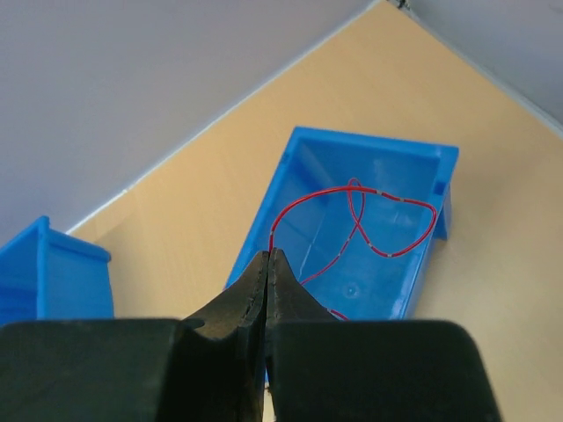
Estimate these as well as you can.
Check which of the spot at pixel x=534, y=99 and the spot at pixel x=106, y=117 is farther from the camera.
spot at pixel x=106, y=117
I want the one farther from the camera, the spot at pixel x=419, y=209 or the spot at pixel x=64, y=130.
spot at pixel x=64, y=130
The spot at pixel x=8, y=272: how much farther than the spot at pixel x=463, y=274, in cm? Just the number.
19.6
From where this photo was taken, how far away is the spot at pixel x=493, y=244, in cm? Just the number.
32.7
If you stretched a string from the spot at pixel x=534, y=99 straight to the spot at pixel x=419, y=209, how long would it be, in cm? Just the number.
17.3
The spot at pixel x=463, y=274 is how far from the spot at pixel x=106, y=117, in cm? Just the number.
49.5
